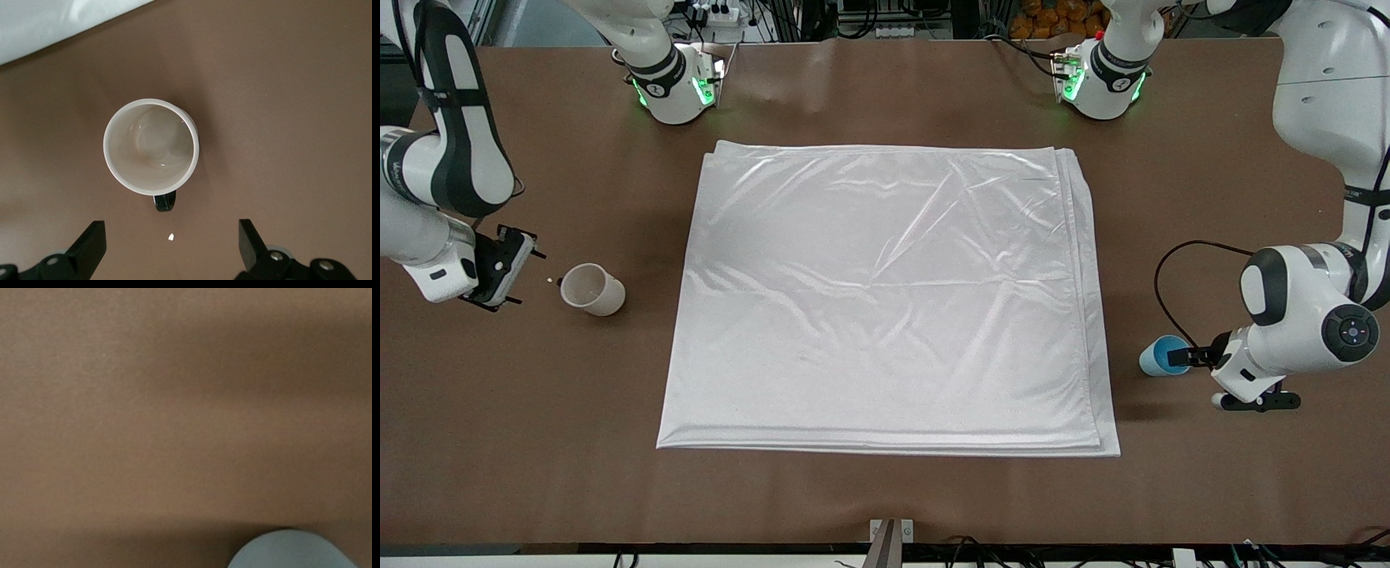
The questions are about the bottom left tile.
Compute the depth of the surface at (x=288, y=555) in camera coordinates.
0.179 m.
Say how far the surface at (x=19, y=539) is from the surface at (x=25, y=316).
0.096 m.
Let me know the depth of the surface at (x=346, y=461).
0.206 m.
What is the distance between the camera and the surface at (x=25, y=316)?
0.209 m.
